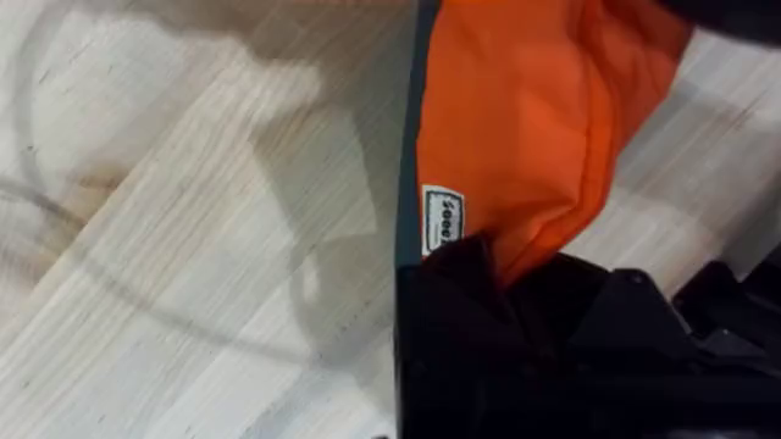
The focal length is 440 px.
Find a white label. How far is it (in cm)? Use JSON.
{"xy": [442, 220], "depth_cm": 19.1}
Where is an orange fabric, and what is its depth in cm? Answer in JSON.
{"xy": [536, 110], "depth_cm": 14.9}
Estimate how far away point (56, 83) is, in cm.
19.0
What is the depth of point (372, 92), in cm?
22.4
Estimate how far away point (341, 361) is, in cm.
26.7
